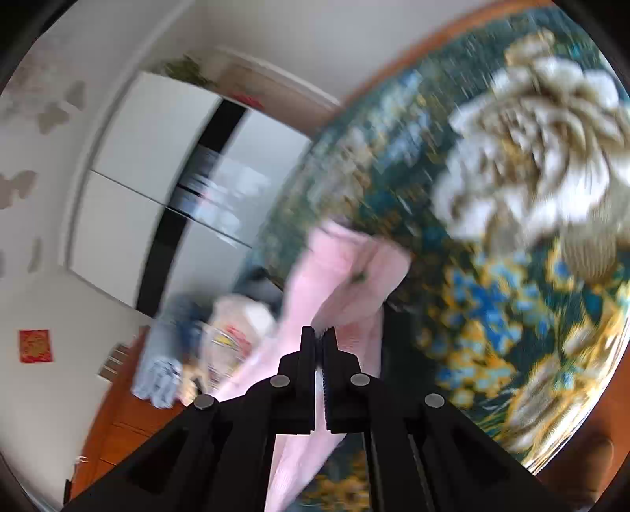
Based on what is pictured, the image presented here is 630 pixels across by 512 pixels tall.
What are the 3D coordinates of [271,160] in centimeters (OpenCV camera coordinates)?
(-34.3, -89.3, 180.7)

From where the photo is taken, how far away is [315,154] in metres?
1.038

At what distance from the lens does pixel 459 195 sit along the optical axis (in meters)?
0.187

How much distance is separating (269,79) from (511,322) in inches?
154.86

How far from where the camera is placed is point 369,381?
7.6 cm

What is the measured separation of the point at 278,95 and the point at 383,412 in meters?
3.857

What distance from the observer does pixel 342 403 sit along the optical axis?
0.235 feet

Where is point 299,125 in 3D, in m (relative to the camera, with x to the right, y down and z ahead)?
(-0.200, -2.119, 3.090)

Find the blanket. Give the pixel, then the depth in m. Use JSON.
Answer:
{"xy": [492, 307], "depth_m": 0.127}

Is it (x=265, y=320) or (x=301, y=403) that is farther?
(x=265, y=320)

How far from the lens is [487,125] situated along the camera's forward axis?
166 mm

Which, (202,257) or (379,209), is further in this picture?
(202,257)

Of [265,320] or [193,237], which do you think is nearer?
[265,320]

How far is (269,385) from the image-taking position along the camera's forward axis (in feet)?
0.249

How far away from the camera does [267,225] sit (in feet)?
4.787

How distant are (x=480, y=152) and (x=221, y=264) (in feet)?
6.745

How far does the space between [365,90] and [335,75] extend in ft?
7.256

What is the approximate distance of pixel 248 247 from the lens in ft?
6.573
